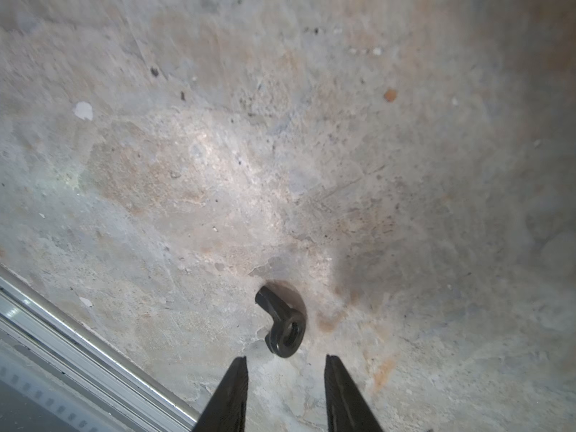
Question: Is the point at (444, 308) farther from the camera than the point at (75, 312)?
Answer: no

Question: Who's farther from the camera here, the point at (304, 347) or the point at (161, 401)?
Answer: point at (161, 401)

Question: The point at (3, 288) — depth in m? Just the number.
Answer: 0.157

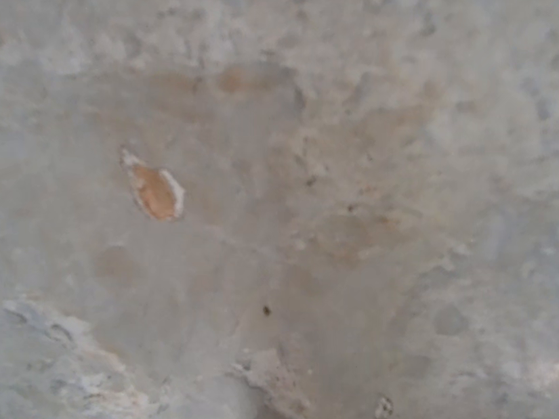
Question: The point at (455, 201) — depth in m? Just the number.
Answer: 0.071

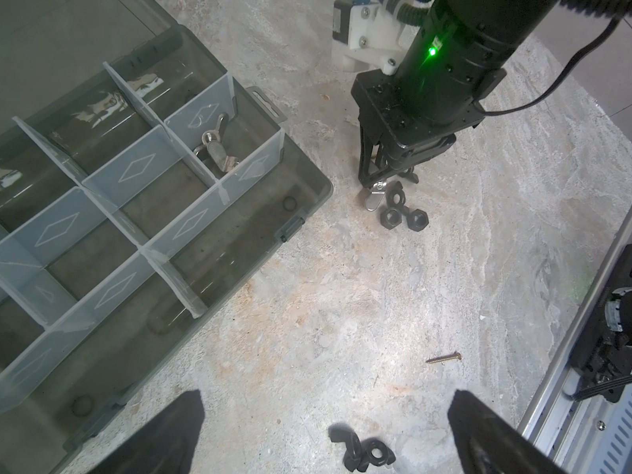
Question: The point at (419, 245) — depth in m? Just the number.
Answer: 0.305

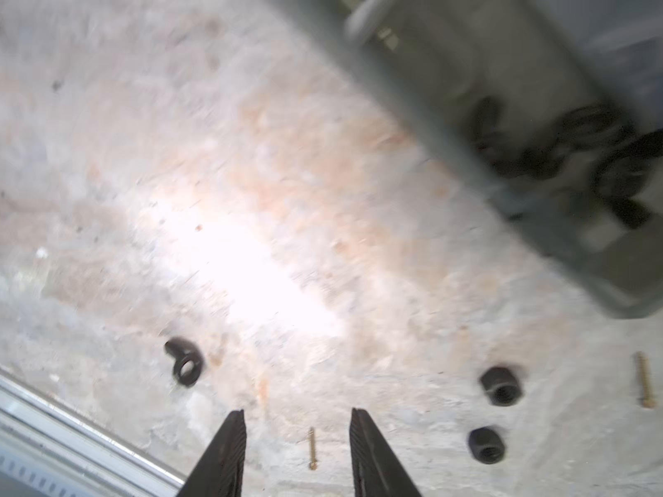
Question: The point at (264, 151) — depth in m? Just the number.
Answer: 0.152

